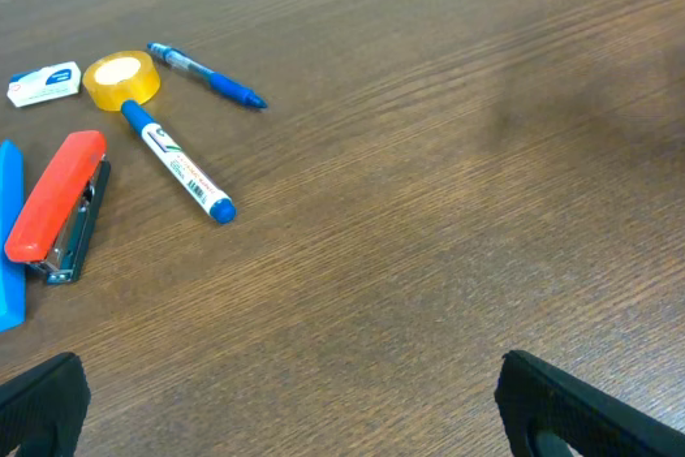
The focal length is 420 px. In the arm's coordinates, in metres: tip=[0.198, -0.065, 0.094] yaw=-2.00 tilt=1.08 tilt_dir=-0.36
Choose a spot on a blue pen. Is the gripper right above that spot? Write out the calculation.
Blue pen: at (171, 55)
Spot straight below the gripper: (322, 444)
Gap right in the image ≈ -0.119 m
Gap up in the image ≈ 0.288 m
Image right, in the arm's axes = (cos(yaw), sin(yaw)) = (cos(-2.00), sin(-2.00)) = (-0.416, -0.909)
Image up, in the arm's axes = (-sin(yaw), cos(yaw)) = (0.909, -0.416)
Move = gap right × image right + gap up × image up = -0.119 × (-0.416, -0.909) + 0.288 × (0.909, -0.416) = (0.311, -0.012) m
New position = tip + move = (0.198, -0.065) + (0.311, -0.012) = (0.509, -0.077) m
Length of the move = √(0.311² + (-0.012)²) = 0.311 m
Lined up (within 0.02 m)? 0.311 ≥ 0.02, so no
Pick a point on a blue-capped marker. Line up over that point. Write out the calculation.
Blue-capped marker: at (214, 201)
Spot straight below the gripper: (322, 444)
Gap right in the image ≈ -0.060 m
Gap up in the image ≈ 0.126 m
Image right, in the arm's axes = (cos(yaw), sin(yaw)) = (cos(-2.00), sin(-2.00)) = (-0.416, -0.909)
Image up, in the arm's axes = (-sin(yaw), cos(yaw)) = (0.909, -0.416)
Move = gap right × image right + gap up × image up = -0.060 × (-0.416, -0.909) + 0.126 × (0.909, -0.416) = (0.139, 0.002) m
New position = tip + move = (0.198, -0.065) + (0.139, 0.002) = (0.337, -0.063) m
Length of the move = √(0.139² + 0.002²) = 0.139 m
Lined up before the move (within 0.02 m)? 0.139 ≥ 0.02, so no
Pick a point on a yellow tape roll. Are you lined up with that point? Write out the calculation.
Yellow tape roll: at (121, 78)
Spot straight below the gripper: (322, 444)
Gap right in the image ≈ -0.145 m
Gap up in the image ≈ 0.246 m
Image right, in the arm's axes = (cos(yaw), sin(yaw)) = (cos(-2.00), sin(-2.00)) = (-0.416, -0.909)
Image up, in the arm's axes = (-sin(yaw), cos(yaw)) = (0.909, -0.416)
Move = gap right × image right + gap up × image up = -0.145 × (-0.416, -0.909) + 0.246 × (0.909, -0.416) = (0.284, 0.029) m
New position = tip + move = (0.198, -0.065) + (0.284, 0.029) = (0.482, -0.036) m
Length of the move = √(0.284² + 0.029²) = 0.285 m
Lined up (within 0.02 m)? 0.285 ≥ 0.02, so no
